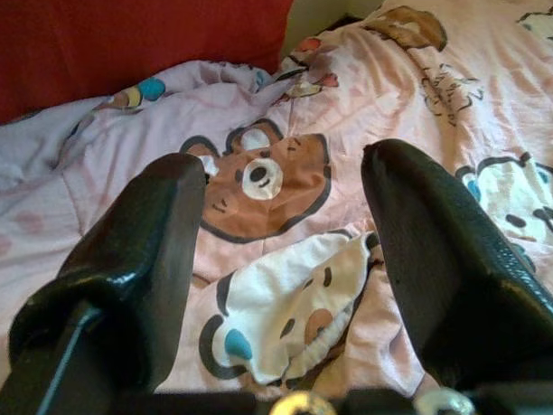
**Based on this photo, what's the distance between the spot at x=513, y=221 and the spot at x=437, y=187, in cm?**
About 44.3 cm

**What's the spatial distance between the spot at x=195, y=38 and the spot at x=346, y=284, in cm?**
About 40.2 cm

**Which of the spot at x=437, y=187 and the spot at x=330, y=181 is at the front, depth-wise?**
The spot at x=437, y=187

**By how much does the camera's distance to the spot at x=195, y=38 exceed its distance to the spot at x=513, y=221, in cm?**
About 7.5 cm

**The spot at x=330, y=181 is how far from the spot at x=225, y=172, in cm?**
About 13.2 cm

